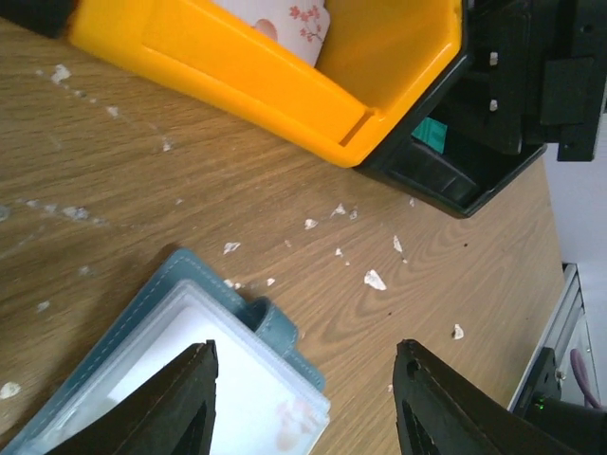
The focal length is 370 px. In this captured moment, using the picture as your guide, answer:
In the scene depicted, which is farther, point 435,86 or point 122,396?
point 435,86

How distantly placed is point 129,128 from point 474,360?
1.046 ft

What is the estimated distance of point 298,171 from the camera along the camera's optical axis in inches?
7.50

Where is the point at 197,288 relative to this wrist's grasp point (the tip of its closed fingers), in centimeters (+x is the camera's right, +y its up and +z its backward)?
(-3.6, 1.5, -3.2)

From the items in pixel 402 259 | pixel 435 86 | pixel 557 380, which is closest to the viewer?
pixel 435 86

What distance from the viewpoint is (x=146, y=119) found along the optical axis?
0.14m

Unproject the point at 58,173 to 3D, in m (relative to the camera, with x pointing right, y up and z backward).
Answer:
(-0.078, 0.019, -0.119)

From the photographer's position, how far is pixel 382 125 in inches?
5.98

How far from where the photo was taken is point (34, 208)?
11.4cm

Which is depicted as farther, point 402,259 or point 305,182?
point 402,259

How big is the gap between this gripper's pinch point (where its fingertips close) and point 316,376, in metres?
0.10

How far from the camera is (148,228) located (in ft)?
0.45

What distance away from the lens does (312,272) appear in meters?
0.19

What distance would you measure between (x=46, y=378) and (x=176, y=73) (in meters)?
0.10

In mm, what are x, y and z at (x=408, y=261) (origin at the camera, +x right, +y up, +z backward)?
(73, -20, -256)

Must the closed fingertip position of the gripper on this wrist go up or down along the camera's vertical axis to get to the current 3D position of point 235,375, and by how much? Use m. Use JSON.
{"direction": "down", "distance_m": 0.019}

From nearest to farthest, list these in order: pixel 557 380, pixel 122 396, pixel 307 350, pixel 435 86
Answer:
pixel 122 396, pixel 435 86, pixel 307 350, pixel 557 380

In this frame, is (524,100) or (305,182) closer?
(524,100)

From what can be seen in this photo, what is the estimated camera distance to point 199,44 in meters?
0.11

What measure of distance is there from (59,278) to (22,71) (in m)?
0.07

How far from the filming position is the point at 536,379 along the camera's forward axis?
1.328 ft

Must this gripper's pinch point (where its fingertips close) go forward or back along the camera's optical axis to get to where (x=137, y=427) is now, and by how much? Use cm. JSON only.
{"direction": "back", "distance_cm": 3.8}

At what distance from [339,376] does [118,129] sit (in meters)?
0.16

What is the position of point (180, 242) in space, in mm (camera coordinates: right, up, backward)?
(-47, -4, -145)

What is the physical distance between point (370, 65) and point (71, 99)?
4.55 inches

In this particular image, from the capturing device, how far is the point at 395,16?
153mm
